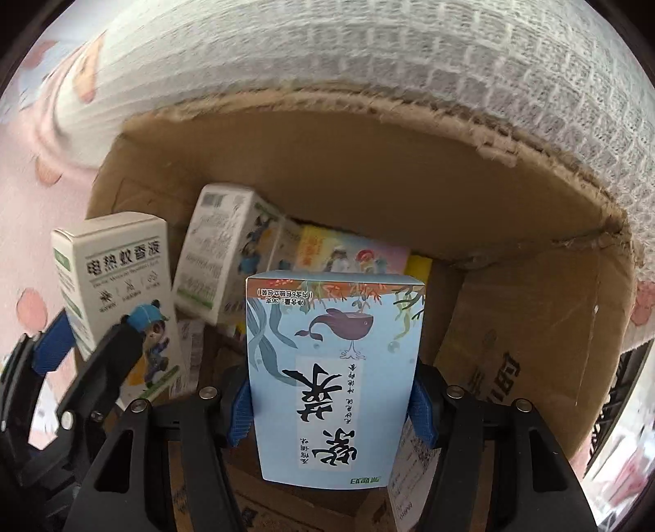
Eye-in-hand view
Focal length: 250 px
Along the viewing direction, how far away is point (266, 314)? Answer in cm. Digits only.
8.8

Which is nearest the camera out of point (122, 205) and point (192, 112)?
point (192, 112)

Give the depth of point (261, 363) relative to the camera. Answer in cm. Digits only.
8.8

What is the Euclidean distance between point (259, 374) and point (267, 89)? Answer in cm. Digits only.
11.1

